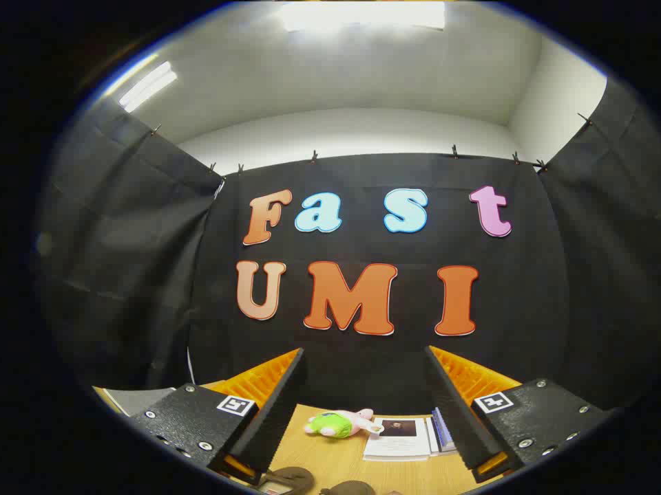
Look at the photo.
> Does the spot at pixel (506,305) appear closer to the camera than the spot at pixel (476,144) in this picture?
Yes
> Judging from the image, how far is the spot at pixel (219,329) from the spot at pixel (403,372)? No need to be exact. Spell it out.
Eighty-eight centimetres
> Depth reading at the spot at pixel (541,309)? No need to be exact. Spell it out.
Fifty-eight centimetres
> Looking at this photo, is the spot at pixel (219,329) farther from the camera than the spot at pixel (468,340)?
Yes
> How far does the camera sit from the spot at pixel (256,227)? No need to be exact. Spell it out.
One hundred nineteen centimetres
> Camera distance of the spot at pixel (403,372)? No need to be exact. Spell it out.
Sixty-seven centimetres
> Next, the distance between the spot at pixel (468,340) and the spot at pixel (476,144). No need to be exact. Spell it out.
One hundred ninety-three centimetres
